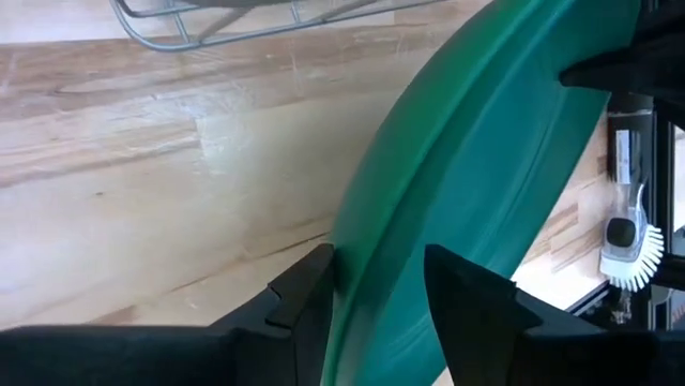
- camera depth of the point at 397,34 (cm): 25
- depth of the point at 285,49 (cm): 21
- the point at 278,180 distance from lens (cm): 22
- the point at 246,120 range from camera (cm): 21
